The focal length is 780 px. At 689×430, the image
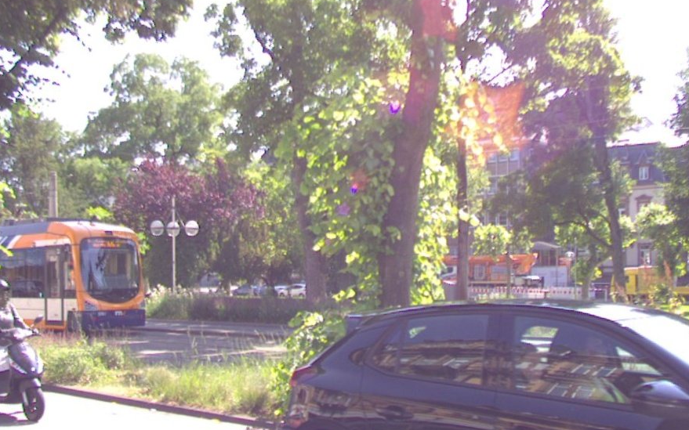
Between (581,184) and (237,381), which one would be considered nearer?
(237,381)

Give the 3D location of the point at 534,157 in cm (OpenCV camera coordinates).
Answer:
(1034, -298, 4380)

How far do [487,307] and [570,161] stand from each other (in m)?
41.5

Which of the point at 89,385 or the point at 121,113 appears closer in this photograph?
the point at 89,385

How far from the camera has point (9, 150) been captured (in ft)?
140

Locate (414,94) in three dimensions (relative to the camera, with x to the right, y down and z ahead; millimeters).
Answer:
(746, -1255, 8590)

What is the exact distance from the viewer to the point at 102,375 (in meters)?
11.9

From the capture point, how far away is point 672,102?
44.7 m

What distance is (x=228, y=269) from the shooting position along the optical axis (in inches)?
2269

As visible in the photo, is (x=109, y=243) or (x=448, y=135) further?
(x=109, y=243)

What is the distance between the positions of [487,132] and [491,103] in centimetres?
49

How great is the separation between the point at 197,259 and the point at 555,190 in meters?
19.9

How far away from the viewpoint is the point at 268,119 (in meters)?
29.8

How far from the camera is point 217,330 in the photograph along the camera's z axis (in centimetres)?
2466

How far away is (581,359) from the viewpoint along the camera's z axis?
4705 mm

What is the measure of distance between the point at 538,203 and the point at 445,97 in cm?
3600

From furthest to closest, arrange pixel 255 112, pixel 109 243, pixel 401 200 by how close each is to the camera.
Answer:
pixel 255 112, pixel 109 243, pixel 401 200

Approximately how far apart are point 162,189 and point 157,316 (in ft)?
33.7

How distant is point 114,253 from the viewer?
22.4m

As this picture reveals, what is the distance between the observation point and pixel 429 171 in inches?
350

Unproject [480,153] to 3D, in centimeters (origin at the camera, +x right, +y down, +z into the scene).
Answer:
(152, -67, 894)

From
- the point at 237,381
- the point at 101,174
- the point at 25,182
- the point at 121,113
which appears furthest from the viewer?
the point at 121,113

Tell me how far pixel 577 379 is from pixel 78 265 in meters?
18.7
